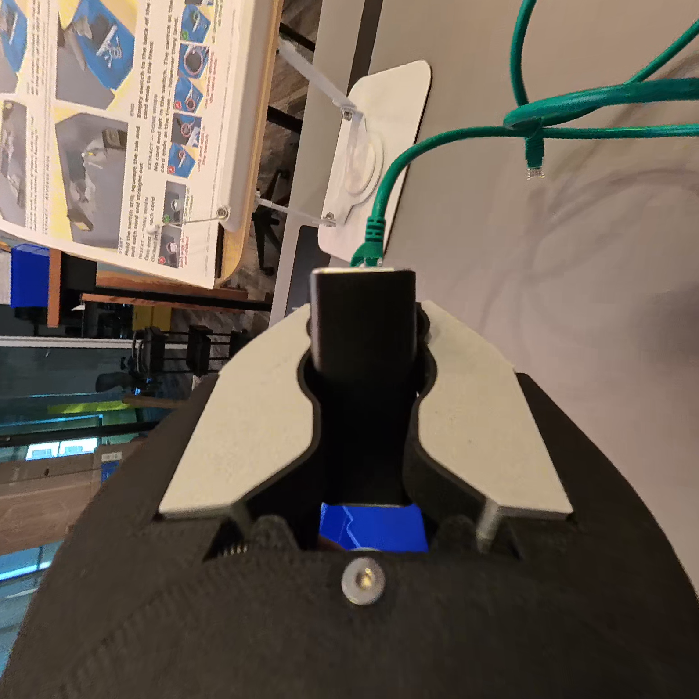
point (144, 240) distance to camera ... 370 mm
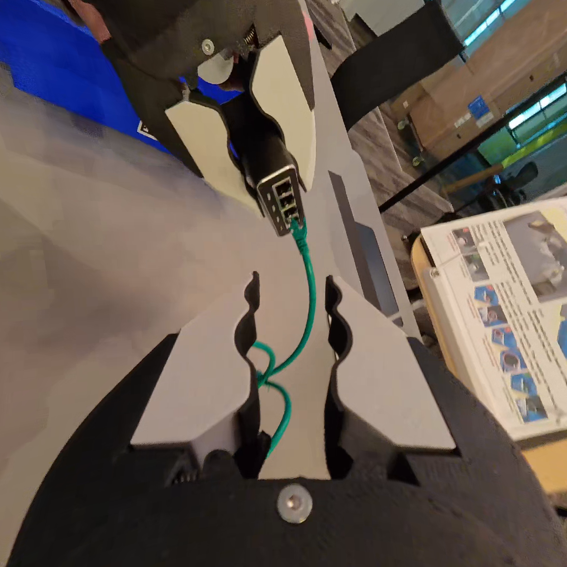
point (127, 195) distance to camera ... 356 mm
